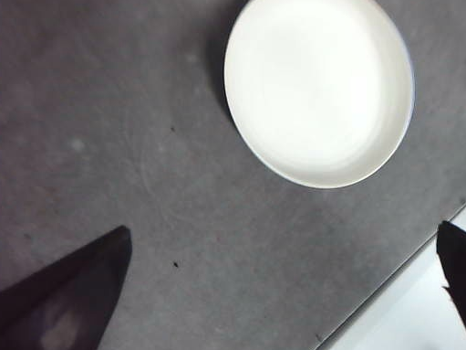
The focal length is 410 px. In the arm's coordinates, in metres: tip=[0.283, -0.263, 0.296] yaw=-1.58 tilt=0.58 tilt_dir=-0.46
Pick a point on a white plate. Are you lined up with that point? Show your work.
White plate: pixel (317, 79)
Spot straight below the gripper: (206, 212)
Error right in the image ≈ 0.109 m
Error up in the image ≈ 0.133 m
Image right, in the arm's axes = (cos(yaw), sin(yaw)) = (cos(-1.58), sin(-1.58)) = (-0.009, -1.000)
Image up, in the arm's axes = (-sin(yaw), cos(yaw)) = (1.000, -0.009)
Move = error right · image right + error up · image up = 0.109 · (-0.009, -1.000) + 0.133 · (1.000, -0.009) = (0.132, -0.110) m
Target = tip + move = (0.283, -0.263) + (0.132, -0.110) = (0.415, -0.373) m
Length of the move = √(0.132² + (-0.110)²) = 0.172 m
Lined up (within 0.02 m)? 0.172 ≥ 0.02, so no
